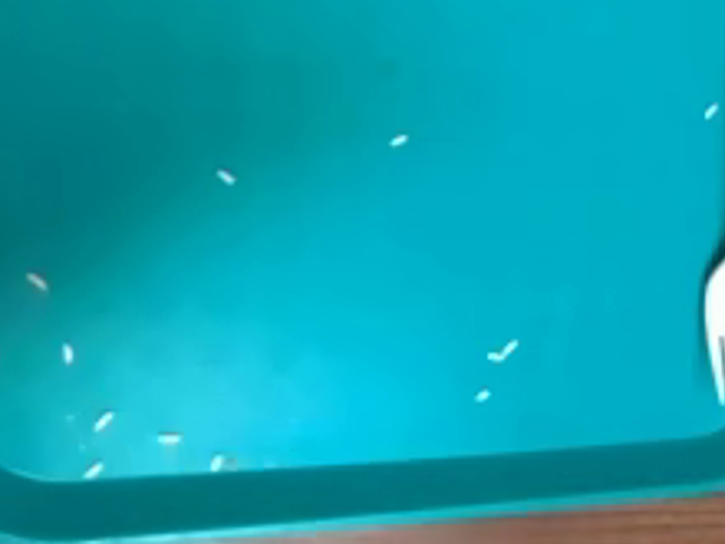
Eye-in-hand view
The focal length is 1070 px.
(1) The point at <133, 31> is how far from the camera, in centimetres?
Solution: 28.6 cm.
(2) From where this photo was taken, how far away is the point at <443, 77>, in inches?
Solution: 12.0 in.
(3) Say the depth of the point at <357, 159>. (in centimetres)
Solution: 31.0 cm.
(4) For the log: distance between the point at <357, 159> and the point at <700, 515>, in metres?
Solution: 0.200 m.
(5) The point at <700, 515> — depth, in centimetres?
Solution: 39.7 cm.
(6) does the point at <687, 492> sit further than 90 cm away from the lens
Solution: No.
